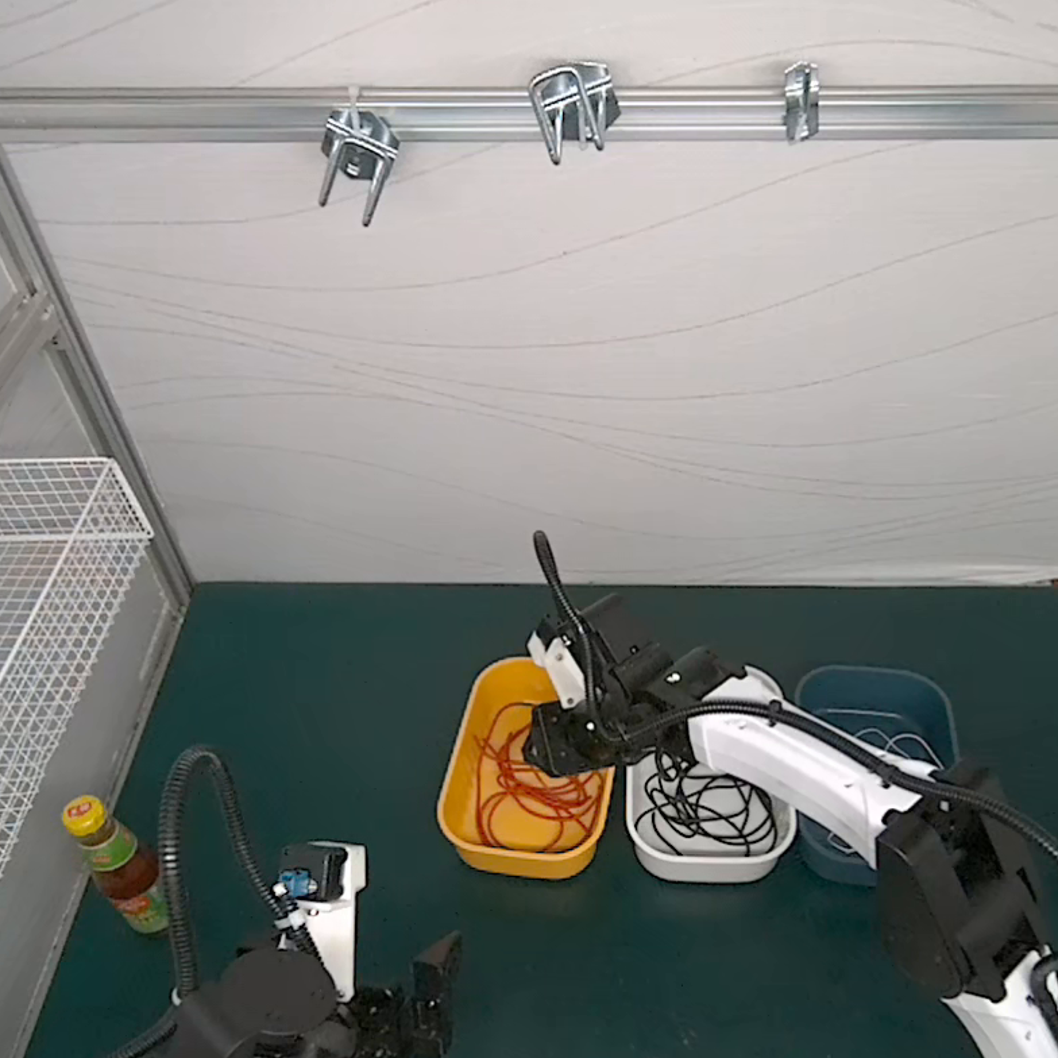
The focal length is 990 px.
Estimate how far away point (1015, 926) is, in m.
0.621
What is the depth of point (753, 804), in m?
0.683
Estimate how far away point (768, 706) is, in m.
0.679
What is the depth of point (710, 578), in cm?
126.7
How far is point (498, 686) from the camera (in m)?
1.061
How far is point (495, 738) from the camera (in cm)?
107.8
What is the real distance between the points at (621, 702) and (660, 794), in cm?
25.3
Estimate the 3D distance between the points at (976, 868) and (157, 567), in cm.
100.6
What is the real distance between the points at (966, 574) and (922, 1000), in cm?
77.2
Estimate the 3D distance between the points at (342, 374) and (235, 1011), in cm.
75.0
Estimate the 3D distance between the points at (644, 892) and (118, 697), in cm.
64.8
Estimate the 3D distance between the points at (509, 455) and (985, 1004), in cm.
75.9
